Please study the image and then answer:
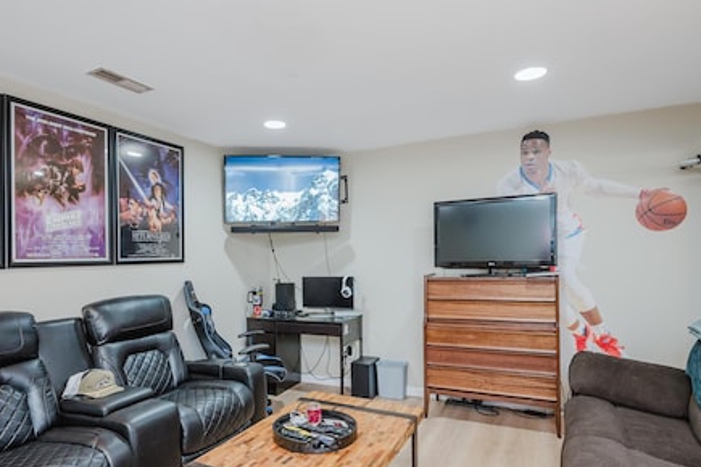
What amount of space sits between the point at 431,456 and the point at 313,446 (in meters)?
1.34

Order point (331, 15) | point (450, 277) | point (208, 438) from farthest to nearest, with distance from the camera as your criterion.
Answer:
point (450, 277) > point (208, 438) > point (331, 15)

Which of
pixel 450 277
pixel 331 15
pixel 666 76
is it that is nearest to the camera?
pixel 331 15

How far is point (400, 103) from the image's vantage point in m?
3.17

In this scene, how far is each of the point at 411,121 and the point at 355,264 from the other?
155 centimetres

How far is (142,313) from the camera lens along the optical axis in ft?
9.31

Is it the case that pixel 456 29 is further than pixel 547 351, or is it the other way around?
pixel 547 351

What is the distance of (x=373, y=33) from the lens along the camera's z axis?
2.17 meters

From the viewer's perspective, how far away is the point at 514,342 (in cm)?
329

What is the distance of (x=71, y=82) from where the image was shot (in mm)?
2630

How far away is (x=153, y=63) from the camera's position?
2.41 metres

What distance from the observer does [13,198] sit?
8.01 ft

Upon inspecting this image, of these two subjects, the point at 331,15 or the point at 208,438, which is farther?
the point at 208,438

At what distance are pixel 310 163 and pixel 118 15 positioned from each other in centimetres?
233

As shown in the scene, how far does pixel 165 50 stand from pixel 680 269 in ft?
12.5

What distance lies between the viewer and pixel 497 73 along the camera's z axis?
2.70 metres

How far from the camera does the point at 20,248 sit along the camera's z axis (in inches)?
96.6

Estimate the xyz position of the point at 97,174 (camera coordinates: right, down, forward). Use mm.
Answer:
(-1803, -408, 2981)

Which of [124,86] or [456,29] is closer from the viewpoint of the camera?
[456,29]

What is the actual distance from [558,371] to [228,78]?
3.03 m

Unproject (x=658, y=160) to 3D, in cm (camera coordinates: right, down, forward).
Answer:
(231, -53, 346)

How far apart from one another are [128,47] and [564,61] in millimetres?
2367

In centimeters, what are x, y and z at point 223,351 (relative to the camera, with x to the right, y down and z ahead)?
(-103, 96, 331)
